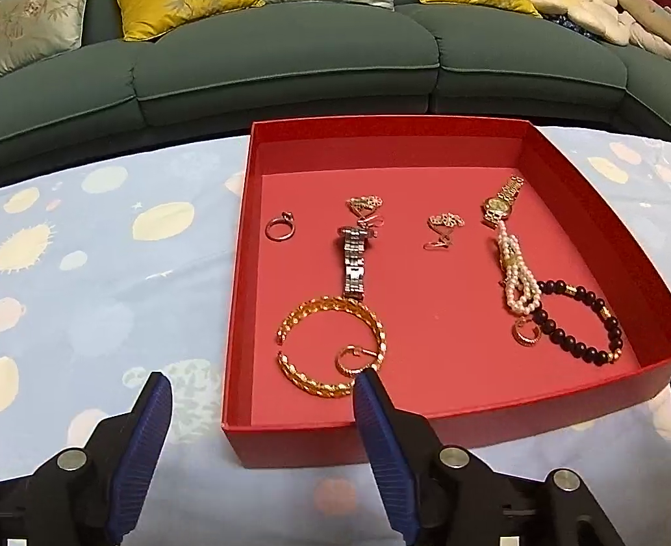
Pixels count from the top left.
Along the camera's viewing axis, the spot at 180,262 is 25 cm out.
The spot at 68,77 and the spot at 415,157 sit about 88 cm from each other.
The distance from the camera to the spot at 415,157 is 33 cm.
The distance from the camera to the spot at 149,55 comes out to 76 cm.
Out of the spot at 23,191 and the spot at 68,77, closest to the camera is the spot at 23,191.
